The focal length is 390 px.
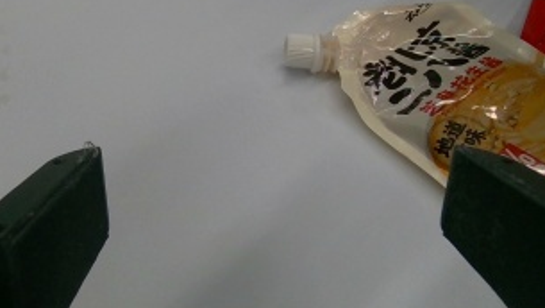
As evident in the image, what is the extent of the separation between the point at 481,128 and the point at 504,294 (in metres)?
0.104

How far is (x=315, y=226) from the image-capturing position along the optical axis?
16.4cm

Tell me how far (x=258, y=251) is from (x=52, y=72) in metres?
0.161

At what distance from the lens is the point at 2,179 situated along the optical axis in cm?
17.4

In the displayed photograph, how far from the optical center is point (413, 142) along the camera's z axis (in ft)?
0.595

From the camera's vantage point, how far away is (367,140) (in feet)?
0.617

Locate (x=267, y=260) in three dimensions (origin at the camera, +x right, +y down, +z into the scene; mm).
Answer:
(-3, 42, 155)

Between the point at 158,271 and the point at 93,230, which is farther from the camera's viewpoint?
the point at 158,271

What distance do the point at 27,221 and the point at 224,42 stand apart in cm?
18.4

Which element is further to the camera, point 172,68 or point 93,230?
point 172,68

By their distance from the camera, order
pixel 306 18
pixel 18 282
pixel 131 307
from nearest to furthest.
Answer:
pixel 18 282, pixel 131 307, pixel 306 18

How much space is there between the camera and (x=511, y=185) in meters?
0.079

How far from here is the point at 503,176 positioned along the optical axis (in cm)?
8.2

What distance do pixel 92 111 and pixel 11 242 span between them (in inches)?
6.11

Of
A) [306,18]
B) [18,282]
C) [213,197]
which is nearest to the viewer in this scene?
[18,282]

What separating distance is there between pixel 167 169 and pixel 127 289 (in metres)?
0.055

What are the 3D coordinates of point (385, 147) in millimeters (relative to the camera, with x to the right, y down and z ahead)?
(51, -3, 186)

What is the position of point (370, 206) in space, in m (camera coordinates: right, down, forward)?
(0.041, 0.022, 0.169)

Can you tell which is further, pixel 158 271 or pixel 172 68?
pixel 172 68

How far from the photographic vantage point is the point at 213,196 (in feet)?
0.561

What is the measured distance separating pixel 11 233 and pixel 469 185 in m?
0.090

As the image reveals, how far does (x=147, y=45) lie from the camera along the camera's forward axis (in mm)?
227

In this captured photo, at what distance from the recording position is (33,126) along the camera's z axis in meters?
0.192
